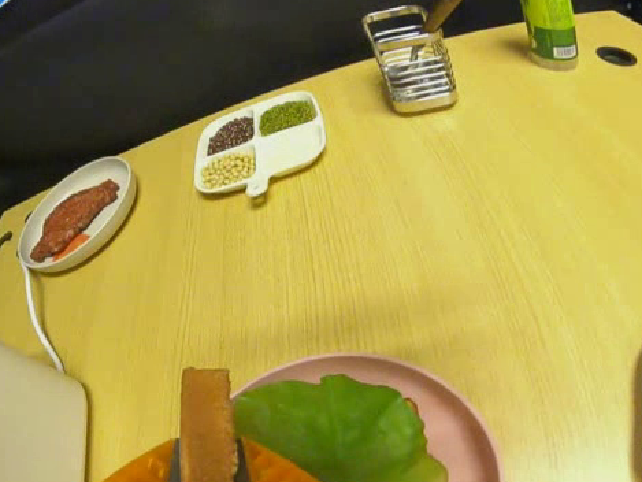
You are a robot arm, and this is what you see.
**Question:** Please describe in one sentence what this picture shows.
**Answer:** The picture shows a table with food items set out on it, including a plate with a green leaf, a divided dish of beans and a bowl holding a piece of meat-like food, along with a metal wire holder and a green container.

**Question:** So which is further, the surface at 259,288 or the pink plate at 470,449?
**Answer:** the surface at 259,288

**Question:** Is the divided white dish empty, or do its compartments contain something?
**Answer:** The dish has beans or similar small items in three of its compartments.

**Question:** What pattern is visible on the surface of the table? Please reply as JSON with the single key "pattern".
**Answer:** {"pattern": "wood grain"}

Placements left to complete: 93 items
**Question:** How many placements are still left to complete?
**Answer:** 93 items

